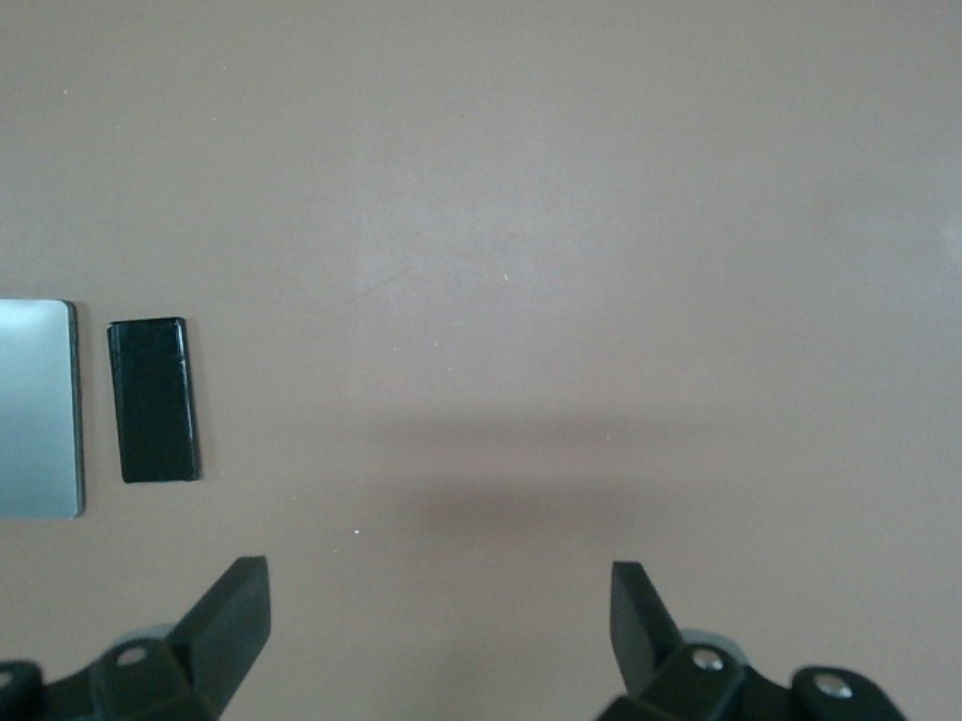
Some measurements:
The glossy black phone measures 8 centimeters across.
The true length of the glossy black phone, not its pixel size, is 16 centimeters.
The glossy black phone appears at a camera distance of 55 centimeters.
